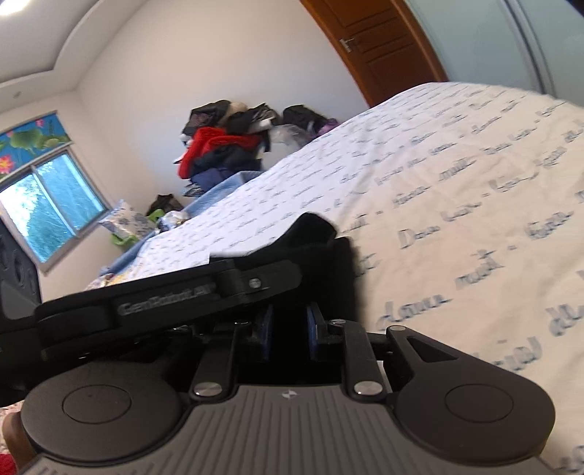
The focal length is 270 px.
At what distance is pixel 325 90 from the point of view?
86.24 inches

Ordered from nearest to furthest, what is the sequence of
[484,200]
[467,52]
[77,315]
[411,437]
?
1. [411,437]
2. [77,315]
3. [484,200]
4. [467,52]

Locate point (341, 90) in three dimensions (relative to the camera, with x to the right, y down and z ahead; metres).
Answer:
(0.472, -1.426, 2.175)

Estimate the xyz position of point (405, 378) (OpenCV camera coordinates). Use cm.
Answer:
(3.2, 3.6, 6.3)

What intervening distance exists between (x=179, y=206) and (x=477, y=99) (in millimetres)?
3055

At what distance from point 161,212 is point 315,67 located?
6.760 feet

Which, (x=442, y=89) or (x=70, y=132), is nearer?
(x=442, y=89)

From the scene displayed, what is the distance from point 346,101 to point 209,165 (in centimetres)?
138.0

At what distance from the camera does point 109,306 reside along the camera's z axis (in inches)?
2.56

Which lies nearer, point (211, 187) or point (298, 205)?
point (298, 205)

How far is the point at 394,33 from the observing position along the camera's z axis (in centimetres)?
175.0

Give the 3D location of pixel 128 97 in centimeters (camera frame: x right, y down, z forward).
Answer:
(-177.2, -162.3, 226.8)

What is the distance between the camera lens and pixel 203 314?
8.1 centimetres

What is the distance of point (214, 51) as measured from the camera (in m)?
2.04

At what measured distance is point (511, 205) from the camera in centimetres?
15.4

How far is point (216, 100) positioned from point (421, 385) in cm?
277.1

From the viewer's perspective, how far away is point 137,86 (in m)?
2.21

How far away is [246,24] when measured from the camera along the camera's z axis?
1884 millimetres

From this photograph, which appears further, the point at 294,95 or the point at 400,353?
the point at 294,95

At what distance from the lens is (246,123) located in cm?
199.9

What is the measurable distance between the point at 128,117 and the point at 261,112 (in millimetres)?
1595

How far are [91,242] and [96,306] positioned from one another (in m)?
2.79

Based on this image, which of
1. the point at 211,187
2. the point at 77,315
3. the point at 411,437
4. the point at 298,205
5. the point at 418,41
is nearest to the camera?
the point at 411,437
